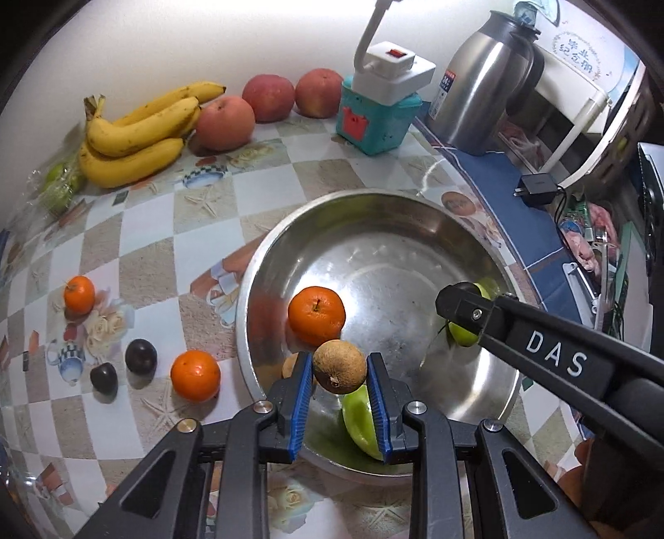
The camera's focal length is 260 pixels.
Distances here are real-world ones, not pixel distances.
Work out how far the point at (442, 392) is from the point at (280, 440).
The real-world distance between the point at (442, 392) and the point at (280, 440) is approximately 6.4 in.
What's the camera depth reading for the point at (461, 116)?
The estimated depth of the point at (461, 116) from the camera is 11.6 in.
Which has more distance from the camera: the point at (158, 301) or the point at (280, 440)?
Between the point at (158, 301) and the point at (280, 440), the one that lies farther from the camera is the point at (158, 301).
Next, the distance between the point at (231, 91) and the point at (461, 116).
The vector from the point at (231, 91) to the point at (461, 116) has a length of 14.2 in.
Depth to the point at (231, 91), please.
Measured from the camera, the point at (231, 91) is 10.9 in away.
